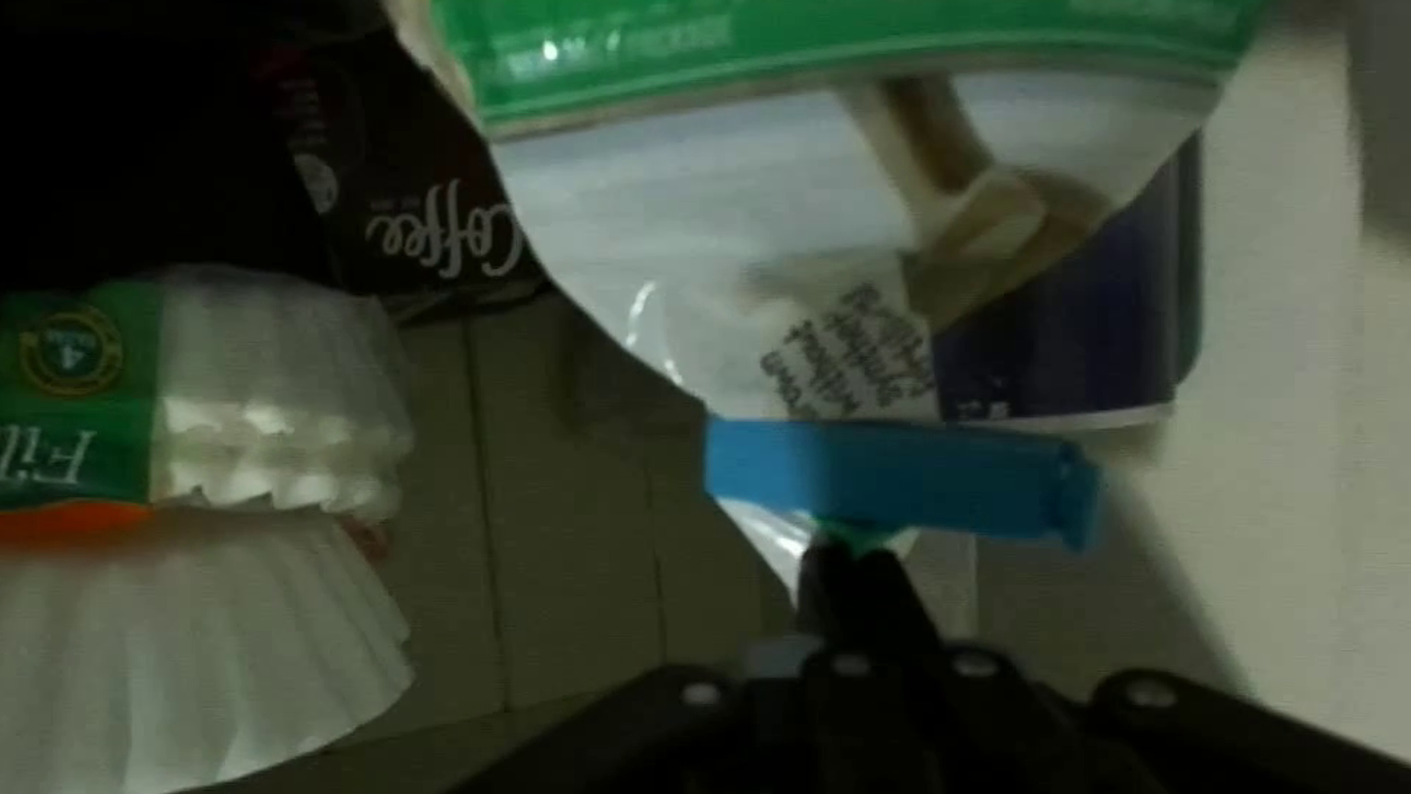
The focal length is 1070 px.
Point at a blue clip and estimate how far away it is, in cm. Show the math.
Location: (890, 477)
Opposite edges: (895, 525), (907, 424)
Size in pixels = √((907 − 895)² + (525 − 424)²) = 102 px
True size ≈ 1.5 cm
Distance from the camera = focal length × true size ÷ size in pixels = 1070 × 1.5 ÷ 102 = 15.7 cm
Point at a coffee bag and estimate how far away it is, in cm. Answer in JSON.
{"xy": [426, 199], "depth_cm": 30.8}
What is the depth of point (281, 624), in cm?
22.1
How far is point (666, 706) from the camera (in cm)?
11.7
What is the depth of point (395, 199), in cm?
30.3
